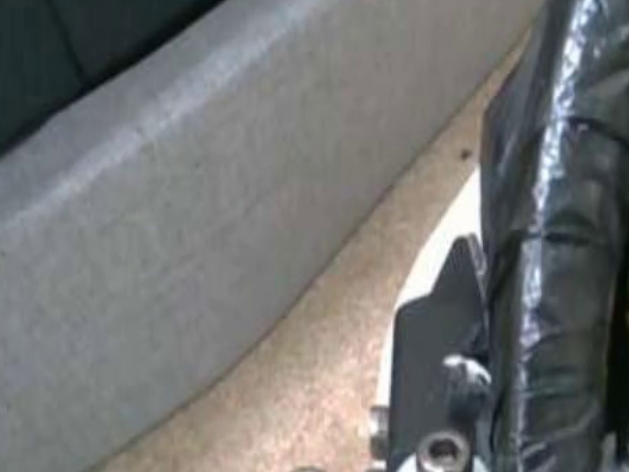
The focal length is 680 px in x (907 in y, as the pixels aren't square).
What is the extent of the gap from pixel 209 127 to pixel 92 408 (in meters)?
0.159

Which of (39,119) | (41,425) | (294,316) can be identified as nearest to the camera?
(39,119)

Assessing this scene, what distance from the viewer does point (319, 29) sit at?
445 mm

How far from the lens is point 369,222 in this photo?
570 mm

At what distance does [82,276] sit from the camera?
404 millimetres

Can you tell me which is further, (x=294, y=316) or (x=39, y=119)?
(x=294, y=316)

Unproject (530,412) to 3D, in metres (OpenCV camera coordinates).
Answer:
(0.030, 0.018, 0.091)

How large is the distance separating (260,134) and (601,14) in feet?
1.166

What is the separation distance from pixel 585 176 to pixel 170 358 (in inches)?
15.91

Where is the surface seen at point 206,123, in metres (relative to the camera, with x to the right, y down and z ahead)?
(-0.061, -0.048, 0.411)

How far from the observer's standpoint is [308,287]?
1.773 feet

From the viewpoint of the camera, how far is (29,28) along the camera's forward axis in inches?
14.49

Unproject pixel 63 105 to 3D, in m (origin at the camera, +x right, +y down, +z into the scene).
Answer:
(-0.134, -0.052, 0.393)

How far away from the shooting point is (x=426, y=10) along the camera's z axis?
526 millimetres

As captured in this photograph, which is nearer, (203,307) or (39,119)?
(39,119)

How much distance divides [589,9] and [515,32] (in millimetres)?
607

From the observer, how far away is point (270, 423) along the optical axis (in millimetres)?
473

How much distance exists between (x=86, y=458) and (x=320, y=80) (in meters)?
0.246

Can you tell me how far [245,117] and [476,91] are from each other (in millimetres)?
296

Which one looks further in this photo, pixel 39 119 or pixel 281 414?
pixel 281 414

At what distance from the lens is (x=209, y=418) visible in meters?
0.488

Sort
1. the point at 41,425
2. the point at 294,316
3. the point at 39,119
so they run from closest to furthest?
the point at 39,119 < the point at 41,425 < the point at 294,316

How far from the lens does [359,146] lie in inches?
20.62
